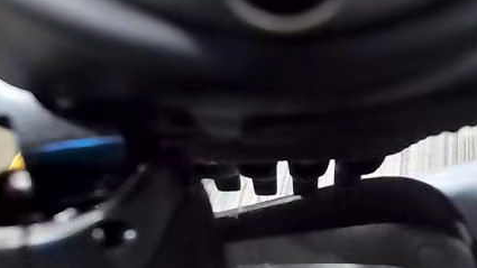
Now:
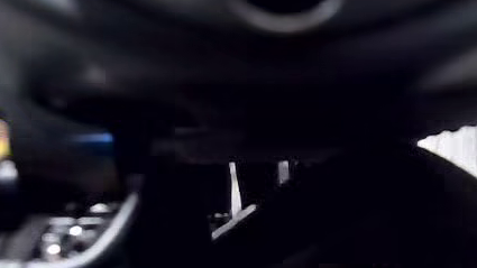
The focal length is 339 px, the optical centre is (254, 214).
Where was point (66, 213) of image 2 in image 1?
moved
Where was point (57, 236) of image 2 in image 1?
moved
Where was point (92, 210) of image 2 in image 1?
moved
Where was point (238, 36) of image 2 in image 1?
on the gripper
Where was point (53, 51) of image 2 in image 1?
on the gripper
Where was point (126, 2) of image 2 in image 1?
on the gripper
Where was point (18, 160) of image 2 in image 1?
on the gripper
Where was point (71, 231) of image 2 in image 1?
moved
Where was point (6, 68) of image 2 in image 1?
on the gripper
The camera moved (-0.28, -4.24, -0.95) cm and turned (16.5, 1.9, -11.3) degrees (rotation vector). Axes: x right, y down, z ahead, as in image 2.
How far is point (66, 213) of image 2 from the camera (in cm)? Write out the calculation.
Same point in image 1: it moved, so can't triangulate
Depth by eye ≈ 4.7 cm
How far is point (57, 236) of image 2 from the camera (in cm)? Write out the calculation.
Same point in image 1: it moved, so can't triangulate
Depth by eye ≈ 4.4 cm
